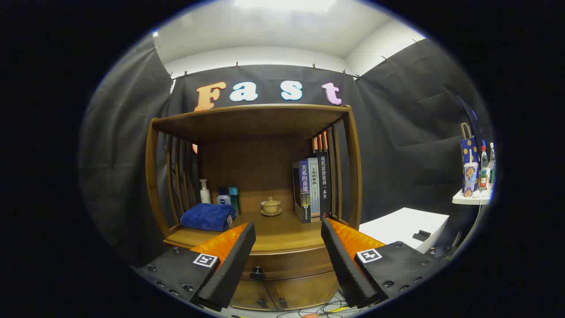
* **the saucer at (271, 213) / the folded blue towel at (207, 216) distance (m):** 0.295
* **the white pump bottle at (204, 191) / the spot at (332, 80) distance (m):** 1.858
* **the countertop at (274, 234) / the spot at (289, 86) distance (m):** 1.553
